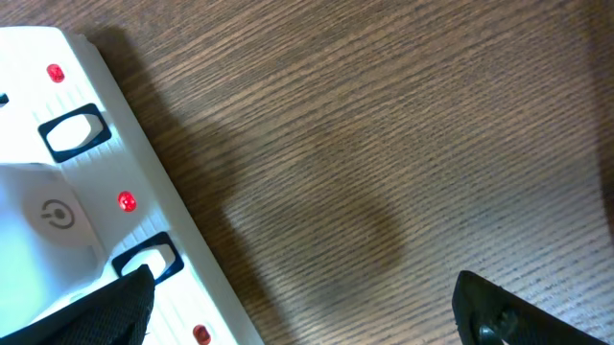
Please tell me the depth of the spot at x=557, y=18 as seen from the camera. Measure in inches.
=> about 4.4 inches
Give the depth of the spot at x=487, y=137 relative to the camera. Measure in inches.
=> about 4.6 inches
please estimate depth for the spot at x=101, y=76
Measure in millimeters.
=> about 123 millimeters
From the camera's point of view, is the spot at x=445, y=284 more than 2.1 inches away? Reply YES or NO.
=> YES
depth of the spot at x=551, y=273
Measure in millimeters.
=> about 115 millimeters
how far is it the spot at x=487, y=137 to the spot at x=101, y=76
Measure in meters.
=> about 0.152 meters
